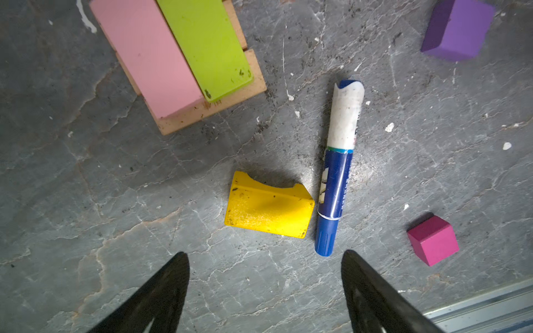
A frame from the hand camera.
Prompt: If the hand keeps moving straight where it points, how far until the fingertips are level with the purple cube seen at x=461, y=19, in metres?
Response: 0.083

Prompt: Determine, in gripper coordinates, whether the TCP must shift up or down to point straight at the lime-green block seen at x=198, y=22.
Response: up

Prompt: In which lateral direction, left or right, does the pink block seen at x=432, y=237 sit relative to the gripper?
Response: right

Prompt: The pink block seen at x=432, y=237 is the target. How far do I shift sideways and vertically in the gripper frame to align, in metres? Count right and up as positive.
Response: [0.144, -0.042]

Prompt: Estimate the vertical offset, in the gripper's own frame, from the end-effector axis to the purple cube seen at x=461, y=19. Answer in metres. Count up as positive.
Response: 0.109

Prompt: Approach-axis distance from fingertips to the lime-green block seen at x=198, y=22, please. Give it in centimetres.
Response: 5.5

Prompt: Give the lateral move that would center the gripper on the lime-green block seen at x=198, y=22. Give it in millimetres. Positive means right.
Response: -33

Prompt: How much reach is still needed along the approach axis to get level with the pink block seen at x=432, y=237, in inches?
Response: 2.0

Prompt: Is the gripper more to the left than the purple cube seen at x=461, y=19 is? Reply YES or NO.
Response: YES.

